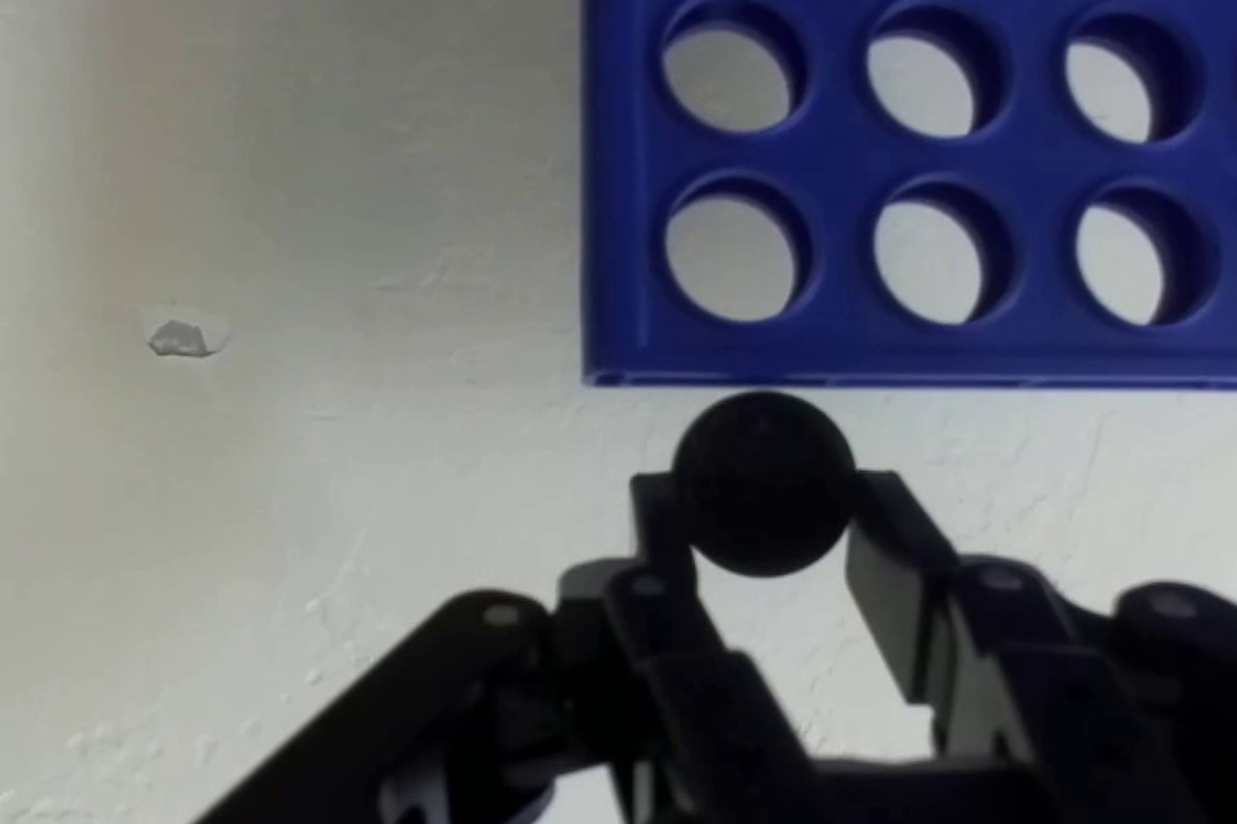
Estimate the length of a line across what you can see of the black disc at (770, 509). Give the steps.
Real size ≈ 3.1 cm
Opposite edges: (749, 393), (782, 575)
Apparent size = √((782 - 749)² + (575 - 393)²) = 185 px
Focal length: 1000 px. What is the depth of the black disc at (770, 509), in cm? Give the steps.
Distance = focal length · real size / apparent size = 1000 · 3.1 / 185 = 16.8 cm
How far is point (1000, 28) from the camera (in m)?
0.170
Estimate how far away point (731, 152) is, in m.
0.164
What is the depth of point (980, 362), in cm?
16.1
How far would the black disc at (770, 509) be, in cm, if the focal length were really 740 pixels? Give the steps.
Distance = focal length · real size / apparent size = 740 · 3.1 / 185 = 12.4 cm
